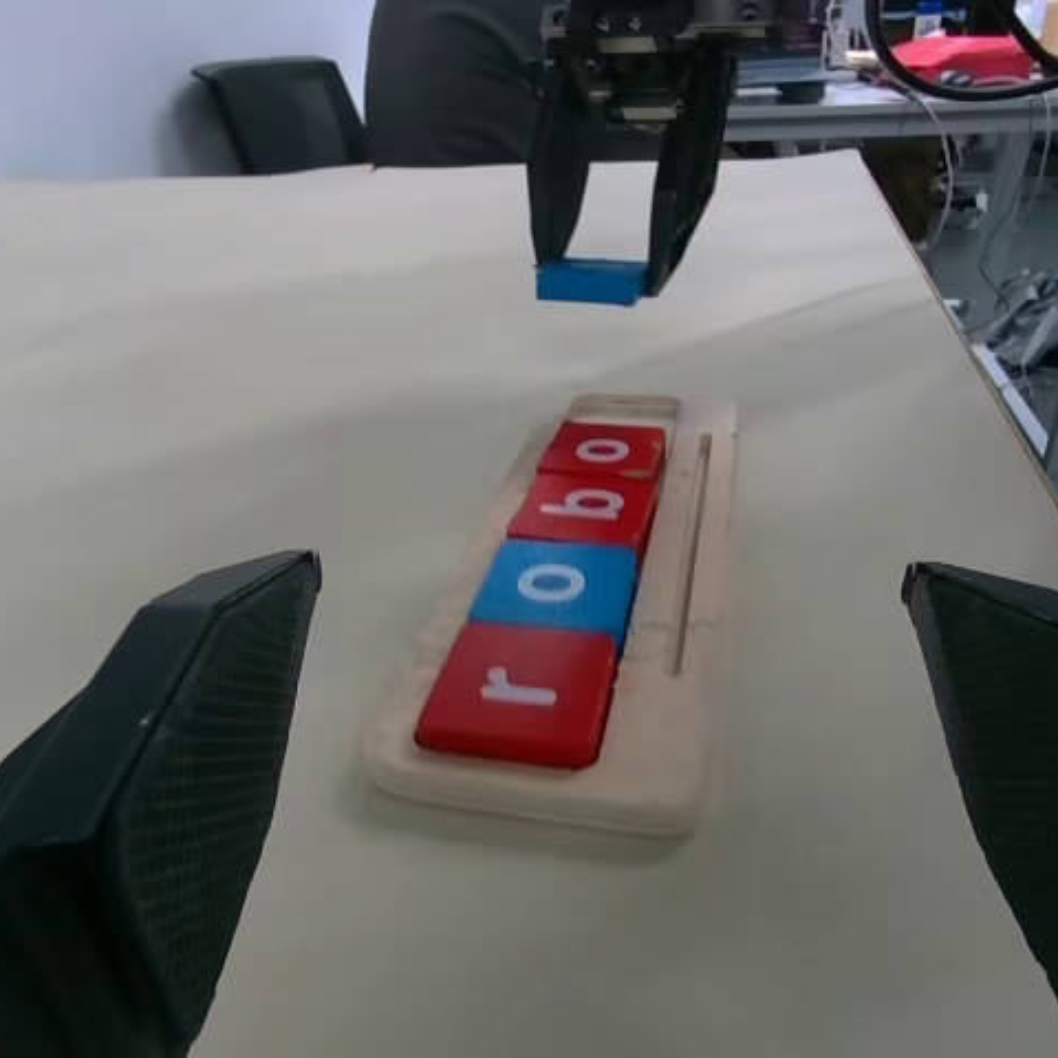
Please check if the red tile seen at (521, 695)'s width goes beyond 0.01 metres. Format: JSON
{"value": true}
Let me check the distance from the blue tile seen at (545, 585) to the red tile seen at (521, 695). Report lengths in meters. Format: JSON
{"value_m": 0.031}
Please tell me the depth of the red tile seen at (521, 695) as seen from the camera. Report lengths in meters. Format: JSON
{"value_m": 0.145}
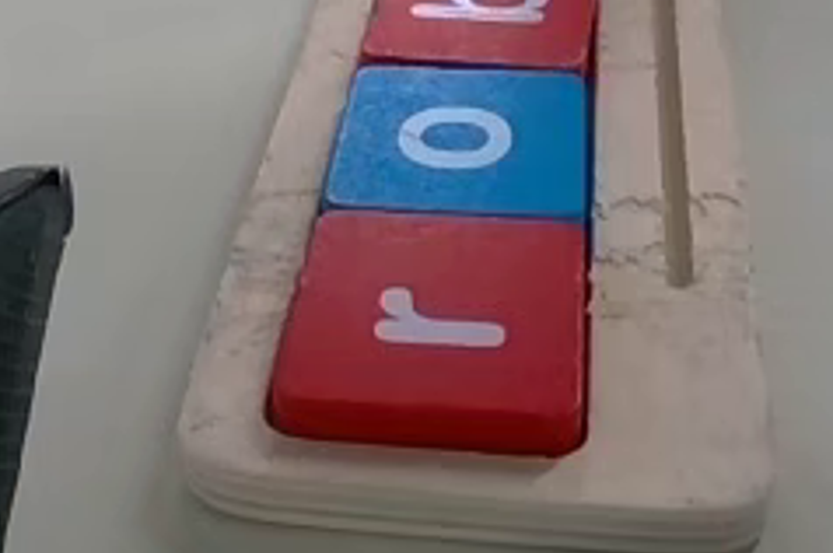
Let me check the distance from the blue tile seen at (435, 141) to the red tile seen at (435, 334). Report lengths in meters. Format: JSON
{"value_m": 0.031}
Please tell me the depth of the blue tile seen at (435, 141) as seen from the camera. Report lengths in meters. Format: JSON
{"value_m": 0.159}
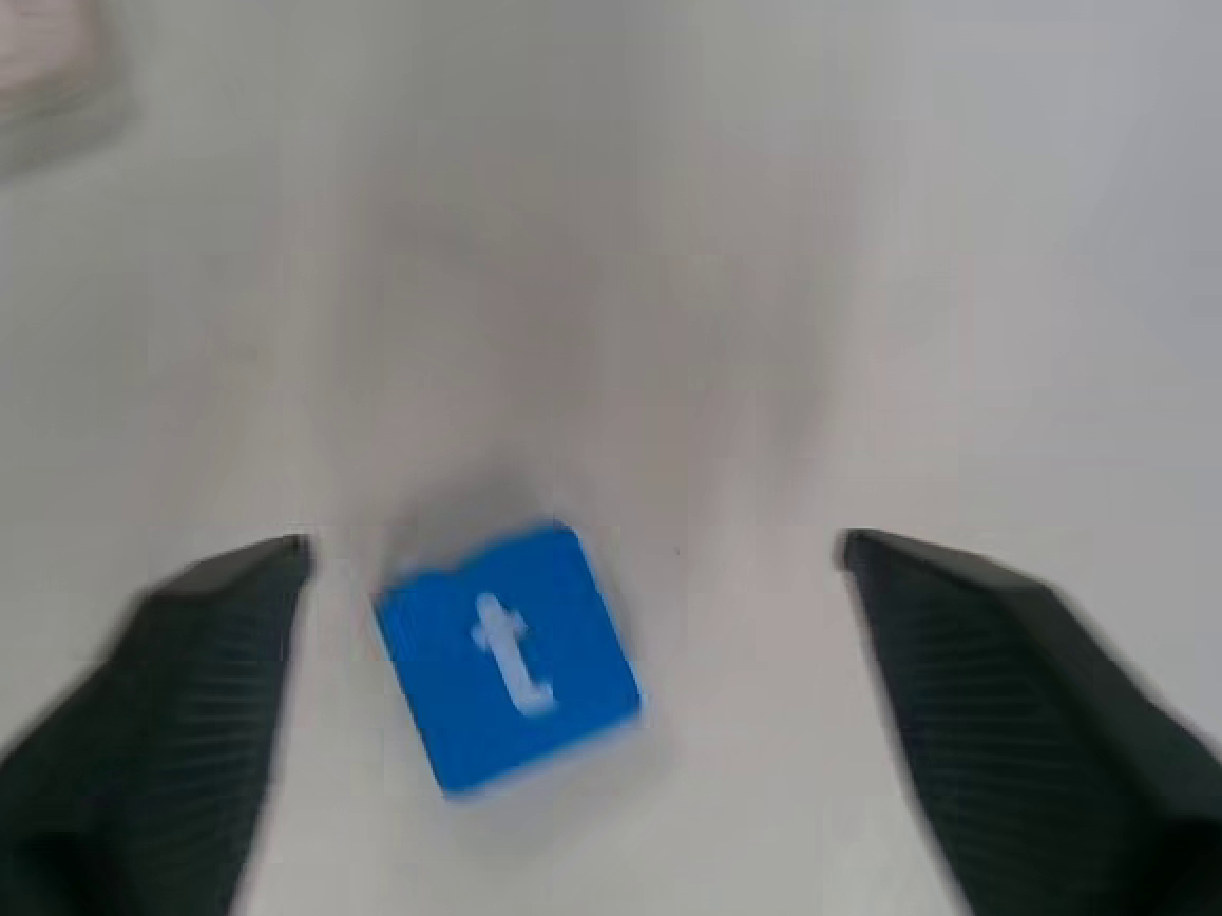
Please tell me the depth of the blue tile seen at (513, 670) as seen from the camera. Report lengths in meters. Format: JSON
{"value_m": 0.116}
